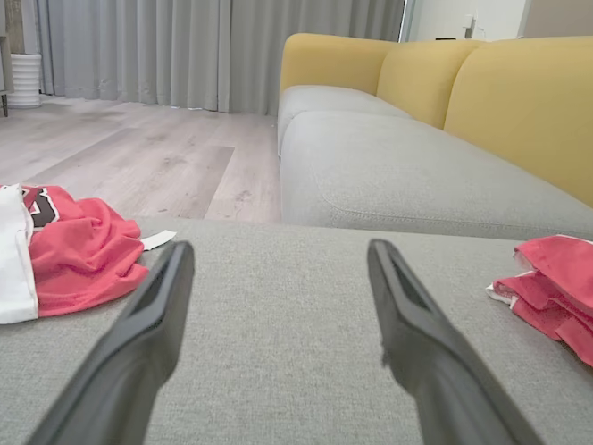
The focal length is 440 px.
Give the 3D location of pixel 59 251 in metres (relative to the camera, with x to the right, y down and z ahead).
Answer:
(-0.176, 0.022, 0.316)

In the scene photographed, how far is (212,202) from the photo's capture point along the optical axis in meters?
1.64

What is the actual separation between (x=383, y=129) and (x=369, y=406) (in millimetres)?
1116

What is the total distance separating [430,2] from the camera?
2926 millimetres

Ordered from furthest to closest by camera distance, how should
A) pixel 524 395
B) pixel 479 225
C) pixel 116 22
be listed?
1. pixel 116 22
2. pixel 479 225
3. pixel 524 395

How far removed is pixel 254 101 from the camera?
12.218ft

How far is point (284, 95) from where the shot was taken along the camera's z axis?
2.69 meters

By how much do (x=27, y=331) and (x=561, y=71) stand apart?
1218mm

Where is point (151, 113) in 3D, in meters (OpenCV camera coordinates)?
(-1.092, -0.819, 3.237)

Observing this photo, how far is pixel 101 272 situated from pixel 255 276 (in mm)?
126

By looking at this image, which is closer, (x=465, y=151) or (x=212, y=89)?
(x=465, y=151)

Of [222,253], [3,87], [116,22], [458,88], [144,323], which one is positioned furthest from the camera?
[116,22]

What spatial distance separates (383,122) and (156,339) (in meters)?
1.44

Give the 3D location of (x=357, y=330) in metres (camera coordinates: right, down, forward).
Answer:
(0.044, 0.077, 0.316)

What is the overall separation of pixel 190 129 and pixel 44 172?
1.21m

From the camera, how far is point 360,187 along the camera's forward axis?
2.548 ft

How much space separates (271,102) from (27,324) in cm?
359.5

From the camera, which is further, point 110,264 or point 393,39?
point 393,39

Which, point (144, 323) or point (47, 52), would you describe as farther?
point (47, 52)

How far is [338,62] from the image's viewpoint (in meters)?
2.83

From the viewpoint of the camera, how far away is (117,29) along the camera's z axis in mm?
3449

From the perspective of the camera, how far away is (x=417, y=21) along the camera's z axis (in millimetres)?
3149

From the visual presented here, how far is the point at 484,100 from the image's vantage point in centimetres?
143.6
